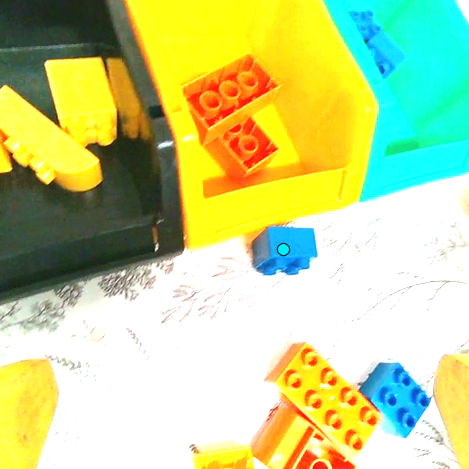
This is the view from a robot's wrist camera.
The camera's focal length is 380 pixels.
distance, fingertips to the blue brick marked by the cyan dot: 5.4 inches.
